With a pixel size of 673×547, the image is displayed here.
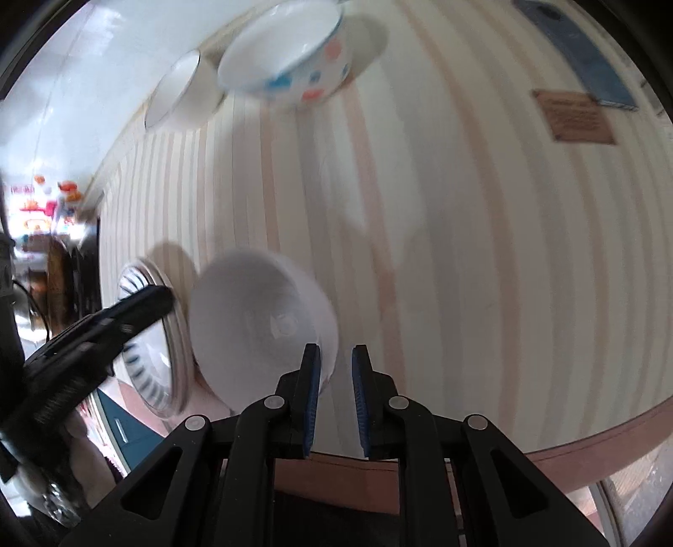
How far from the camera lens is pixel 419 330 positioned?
14.5cm

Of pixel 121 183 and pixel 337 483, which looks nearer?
pixel 337 483

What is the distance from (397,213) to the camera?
14.6cm

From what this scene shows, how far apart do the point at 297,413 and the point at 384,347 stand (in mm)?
95

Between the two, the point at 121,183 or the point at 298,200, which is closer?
the point at 298,200

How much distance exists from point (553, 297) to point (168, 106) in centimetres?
45.4

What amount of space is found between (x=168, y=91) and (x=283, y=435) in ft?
1.364

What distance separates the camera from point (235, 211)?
7.77 inches

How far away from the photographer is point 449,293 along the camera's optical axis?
0.447 ft

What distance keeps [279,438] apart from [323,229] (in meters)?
0.130

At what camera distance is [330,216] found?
0.537 ft

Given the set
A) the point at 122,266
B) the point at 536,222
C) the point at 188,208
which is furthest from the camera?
the point at 122,266

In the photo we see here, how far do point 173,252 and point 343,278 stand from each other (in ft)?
0.642

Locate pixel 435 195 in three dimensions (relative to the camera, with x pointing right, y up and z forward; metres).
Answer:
(0.059, 0.050, 0.136)

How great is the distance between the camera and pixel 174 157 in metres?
0.240

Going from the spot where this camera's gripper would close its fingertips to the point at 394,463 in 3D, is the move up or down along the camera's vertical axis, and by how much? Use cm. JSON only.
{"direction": "down", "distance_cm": 9.5}

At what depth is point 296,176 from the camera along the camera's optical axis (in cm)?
17.2

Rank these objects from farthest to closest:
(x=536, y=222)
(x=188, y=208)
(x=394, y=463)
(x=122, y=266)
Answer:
(x=122, y=266), (x=188, y=208), (x=394, y=463), (x=536, y=222)

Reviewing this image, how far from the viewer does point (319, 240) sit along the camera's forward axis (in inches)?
6.62

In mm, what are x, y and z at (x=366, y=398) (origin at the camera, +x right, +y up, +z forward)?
(11, -37, 77)

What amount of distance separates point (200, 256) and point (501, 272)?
23.8 centimetres

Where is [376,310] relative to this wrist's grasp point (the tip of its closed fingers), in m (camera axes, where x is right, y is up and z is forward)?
(0.026, 0.019, 0.026)

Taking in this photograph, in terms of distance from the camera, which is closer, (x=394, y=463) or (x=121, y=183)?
(x=394, y=463)

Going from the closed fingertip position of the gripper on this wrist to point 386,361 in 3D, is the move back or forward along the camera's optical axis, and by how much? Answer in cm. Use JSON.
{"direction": "forward", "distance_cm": 2.5}

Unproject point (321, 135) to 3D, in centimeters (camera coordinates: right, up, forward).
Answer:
(-0.7, 10.3, 16.2)

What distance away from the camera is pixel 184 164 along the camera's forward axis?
0.229 m

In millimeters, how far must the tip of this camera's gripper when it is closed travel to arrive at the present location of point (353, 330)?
36
